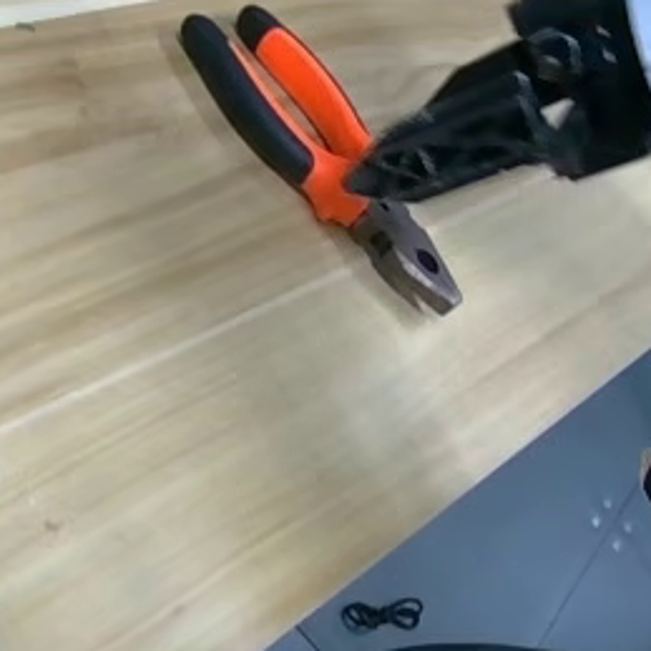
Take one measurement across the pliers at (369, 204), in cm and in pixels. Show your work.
Actual size ~ 14.1 cm
Edges: (236, 45), (454, 306)
Size in the image = sqrt((454 - 236)**2 + (306 - 45)**2) = 340 px
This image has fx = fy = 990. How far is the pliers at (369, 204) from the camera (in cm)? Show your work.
Distance from the camera = focal length * actual size / size in the image = 990 * 14.1 / 340 = 41.1 cm
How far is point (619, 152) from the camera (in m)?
0.322
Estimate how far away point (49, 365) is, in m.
0.303
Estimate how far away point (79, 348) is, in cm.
31.0
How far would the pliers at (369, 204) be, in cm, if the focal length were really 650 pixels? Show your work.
Distance from the camera = focal length * actual size / size in the image = 650 * 14.1 / 340 = 27.0 cm
